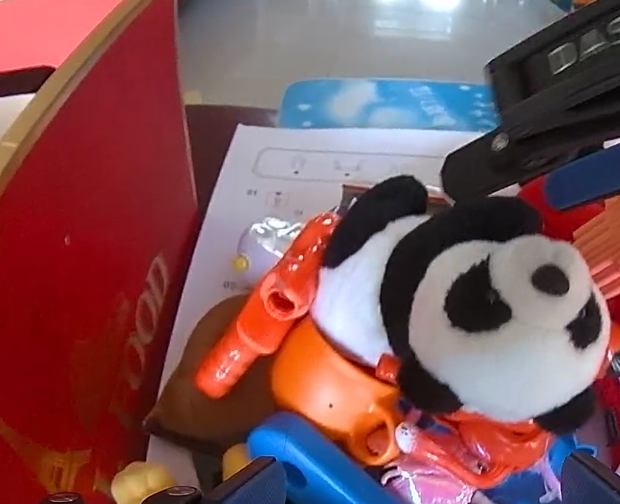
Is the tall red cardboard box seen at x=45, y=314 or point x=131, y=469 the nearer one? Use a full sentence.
Checking the tall red cardboard box seen at x=45, y=314 against point x=131, y=469, the one with less depth is the tall red cardboard box seen at x=45, y=314.
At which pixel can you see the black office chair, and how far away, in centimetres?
I'd need a view that shows the black office chair, and this one doesn't.
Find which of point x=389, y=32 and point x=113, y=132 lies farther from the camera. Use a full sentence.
Ranking point x=389, y=32 and point x=113, y=132 by depth, the farther comes out as point x=389, y=32.
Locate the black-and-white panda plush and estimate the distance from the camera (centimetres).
x=498, y=314, 16 cm
